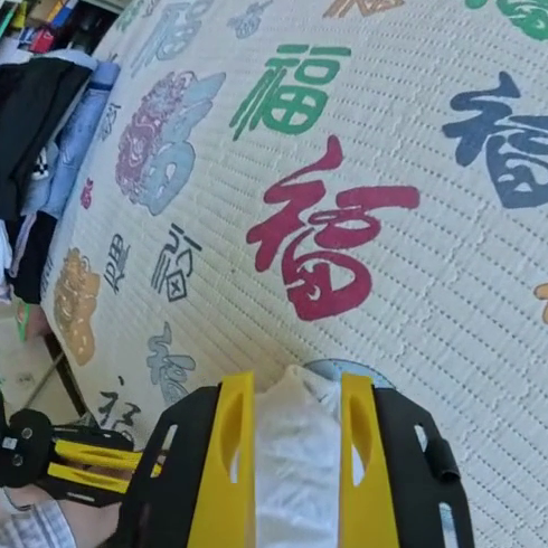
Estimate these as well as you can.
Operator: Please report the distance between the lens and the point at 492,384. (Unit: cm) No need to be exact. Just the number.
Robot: 11
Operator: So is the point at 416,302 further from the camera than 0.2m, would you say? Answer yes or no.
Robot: no
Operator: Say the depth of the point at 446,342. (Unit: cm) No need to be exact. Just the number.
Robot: 12
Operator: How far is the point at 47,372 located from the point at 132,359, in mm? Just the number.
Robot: 1343
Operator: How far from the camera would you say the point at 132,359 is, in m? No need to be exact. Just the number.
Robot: 0.26
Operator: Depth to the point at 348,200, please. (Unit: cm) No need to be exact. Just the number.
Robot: 16
